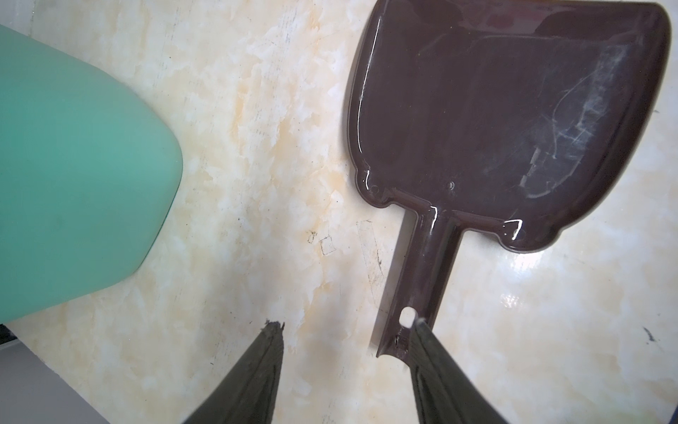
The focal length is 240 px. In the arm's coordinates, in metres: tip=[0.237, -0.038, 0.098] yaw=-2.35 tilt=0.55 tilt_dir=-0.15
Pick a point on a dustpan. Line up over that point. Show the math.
Dustpan: at (495, 117)
Going straight down, the gripper lands at: (380, 269)
Error right in the image ≈ 0.076 m
Error up in the image ≈ 0.101 m
Image right, in the arm's axes = (cos(yaw), sin(yaw)) = (cos(-2.35), sin(-2.35)) = (-0.703, -0.711)
Image up, in the arm's axes = (-sin(yaw), cos(yaw)) = (0.711, -0.703)
Move = error right × image right + error up × image up = 0.076 × (-0.703, -0.711) + 0.101 × (0.711, -0.703) = (0.018, -0.125) m
Goal = tip + move = (0.237, -0.038) + (0.018, -0.125) = (0.255, -0.163) m
Distance to move = √(0.018² + (-0.125)²) = 0.126 m
Lined up to begin with (within 0.02 m)? 0.126 ≥ 0.02, so no
